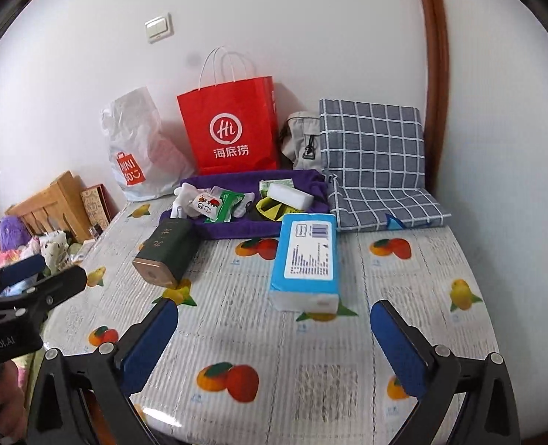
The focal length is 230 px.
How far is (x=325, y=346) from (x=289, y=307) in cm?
7.5

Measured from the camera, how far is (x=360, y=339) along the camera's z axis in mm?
261

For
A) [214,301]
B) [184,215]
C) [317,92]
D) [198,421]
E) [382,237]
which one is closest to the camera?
[198,421]

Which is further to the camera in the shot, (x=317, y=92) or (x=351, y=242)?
(x=317, y=92)

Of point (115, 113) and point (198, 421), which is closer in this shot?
point (198, 421)

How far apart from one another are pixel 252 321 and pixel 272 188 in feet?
0.83

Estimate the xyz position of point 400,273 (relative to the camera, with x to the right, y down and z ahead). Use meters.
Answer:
(0.212, 0.083, 0.333)

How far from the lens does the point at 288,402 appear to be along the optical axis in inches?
8.25

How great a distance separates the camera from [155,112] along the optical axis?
1.621 ft

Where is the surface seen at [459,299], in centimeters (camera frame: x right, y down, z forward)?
(30.9, 12.2, 26.8)

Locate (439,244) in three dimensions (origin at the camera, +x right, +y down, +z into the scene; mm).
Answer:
(330, 39, 367)

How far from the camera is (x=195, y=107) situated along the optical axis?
503 millimetres

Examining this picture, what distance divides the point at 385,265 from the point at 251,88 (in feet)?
1.56

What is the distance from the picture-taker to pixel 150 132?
0.49 m

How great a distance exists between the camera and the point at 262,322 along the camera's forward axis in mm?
301

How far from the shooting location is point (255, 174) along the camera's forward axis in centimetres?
58.2

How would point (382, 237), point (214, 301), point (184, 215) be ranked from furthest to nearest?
1. point (184, 215)
2. point (382, 237)
3. point (214, 301)

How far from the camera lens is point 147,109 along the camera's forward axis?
458mm

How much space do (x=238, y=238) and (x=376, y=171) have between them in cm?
34.6

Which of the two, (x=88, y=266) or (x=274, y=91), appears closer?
(x=88, y=266)

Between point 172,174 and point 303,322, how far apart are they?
20.24 inches

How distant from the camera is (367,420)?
0.567 feet

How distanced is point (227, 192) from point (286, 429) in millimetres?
494
